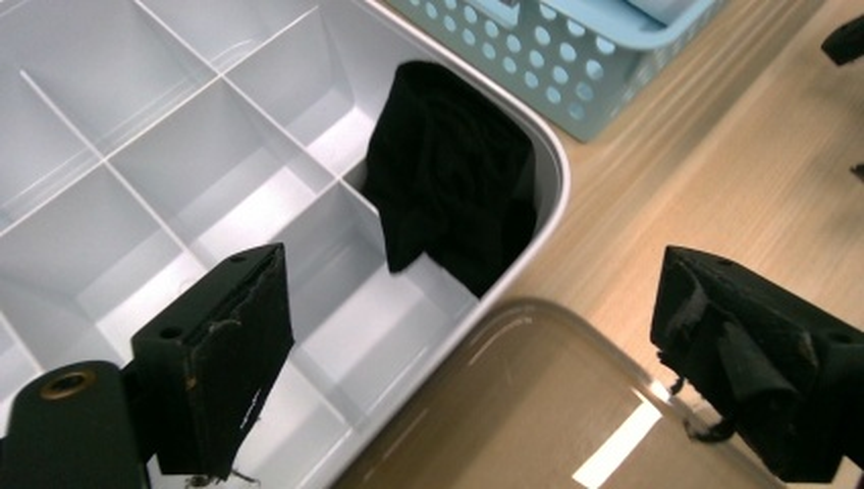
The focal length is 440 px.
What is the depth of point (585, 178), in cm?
24.2
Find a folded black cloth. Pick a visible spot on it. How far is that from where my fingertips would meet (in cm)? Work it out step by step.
Where the fingertips would meet: at (469, 274), depth ≈ 11.4 cm
Folded black cloth: at (449, 192), depth ≈ 15.7 cm
Ahead = object depth − fingertip depth = 15.7 − 11.4 = 4.3 cm
Right of the fingertips ≈ -0.3 cm
Down from the fingertips ≈ -2.6 cm
Distance = √(ahead² + right² + down²) = √(4.3² + (-0.3)² + (-2.6)²) = 5.0 cm
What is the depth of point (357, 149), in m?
0.250
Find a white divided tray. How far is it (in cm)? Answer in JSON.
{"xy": [153, 153], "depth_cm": 19.9}
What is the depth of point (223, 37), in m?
0.260
